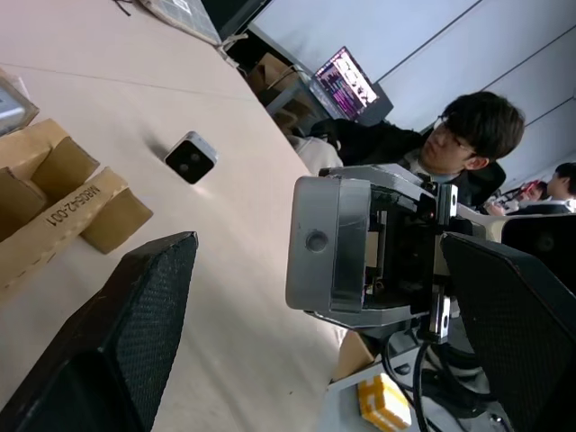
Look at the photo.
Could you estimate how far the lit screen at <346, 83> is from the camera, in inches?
62.9 inches

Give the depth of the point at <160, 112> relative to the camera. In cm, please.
40.2 centimetres

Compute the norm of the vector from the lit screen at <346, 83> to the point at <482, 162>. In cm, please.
76.9 centimetres

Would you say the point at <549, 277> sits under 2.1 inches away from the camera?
no

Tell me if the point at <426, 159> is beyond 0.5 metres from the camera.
yes

